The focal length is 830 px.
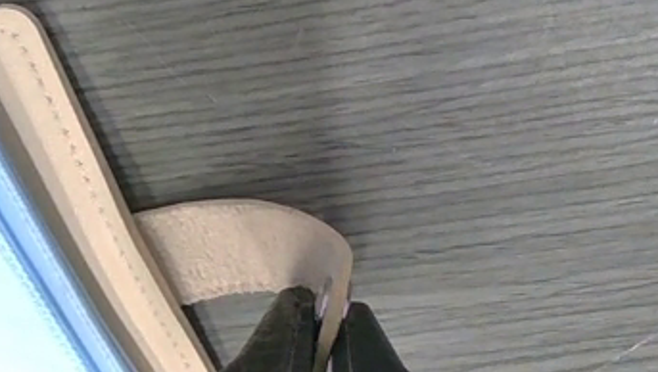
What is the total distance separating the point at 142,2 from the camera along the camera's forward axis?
131 mm

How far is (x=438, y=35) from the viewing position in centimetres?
13.4

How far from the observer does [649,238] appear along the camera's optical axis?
154mm

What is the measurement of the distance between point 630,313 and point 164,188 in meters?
0.09

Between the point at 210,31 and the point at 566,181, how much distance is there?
0.220 ft

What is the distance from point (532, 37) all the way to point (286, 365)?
0.07 m

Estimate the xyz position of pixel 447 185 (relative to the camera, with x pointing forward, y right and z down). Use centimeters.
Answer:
(14.8, 2.1, 0.0)

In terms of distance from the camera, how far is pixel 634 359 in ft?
0.56

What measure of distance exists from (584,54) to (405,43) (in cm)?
2.9

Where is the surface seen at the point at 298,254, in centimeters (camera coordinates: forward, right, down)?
(15.3, -0.6, 1.3)

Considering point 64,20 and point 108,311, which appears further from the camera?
point 108,311

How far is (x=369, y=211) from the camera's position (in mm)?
151

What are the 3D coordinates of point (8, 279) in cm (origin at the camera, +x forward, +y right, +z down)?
(15.2, -5.9, 1.7)

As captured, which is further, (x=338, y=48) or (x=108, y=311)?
(x=108, y=311)

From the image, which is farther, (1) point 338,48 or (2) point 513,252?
(2) point 513,252

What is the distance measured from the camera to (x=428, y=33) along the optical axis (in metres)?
0.13

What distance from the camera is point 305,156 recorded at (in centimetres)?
14.5

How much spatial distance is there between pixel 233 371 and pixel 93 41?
0.06 metres

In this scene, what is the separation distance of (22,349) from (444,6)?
0.336 ft

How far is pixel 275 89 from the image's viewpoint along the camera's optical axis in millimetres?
138

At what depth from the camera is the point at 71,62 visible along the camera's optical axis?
136 millimetres
